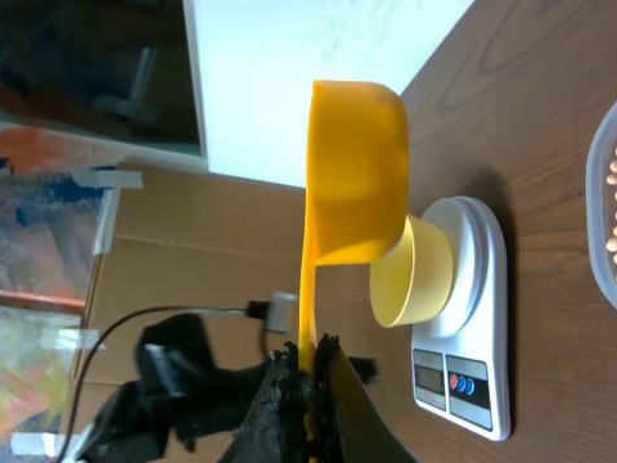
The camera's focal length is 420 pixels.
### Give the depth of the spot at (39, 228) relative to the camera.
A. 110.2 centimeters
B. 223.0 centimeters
A. 110.2 centimeters

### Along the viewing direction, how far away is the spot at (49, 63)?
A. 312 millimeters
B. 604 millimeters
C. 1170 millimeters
C. 1170 millimeters

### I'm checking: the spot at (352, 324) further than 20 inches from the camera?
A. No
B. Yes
B. Yes

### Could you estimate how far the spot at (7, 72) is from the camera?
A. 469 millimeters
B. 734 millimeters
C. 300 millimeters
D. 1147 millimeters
D. 1147 millimeters

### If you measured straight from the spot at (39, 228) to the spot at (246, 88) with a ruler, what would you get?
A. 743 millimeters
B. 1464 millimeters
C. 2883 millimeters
A. 743 millimeters

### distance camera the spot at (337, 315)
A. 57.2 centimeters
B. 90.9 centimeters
B. 90.9 centimeters

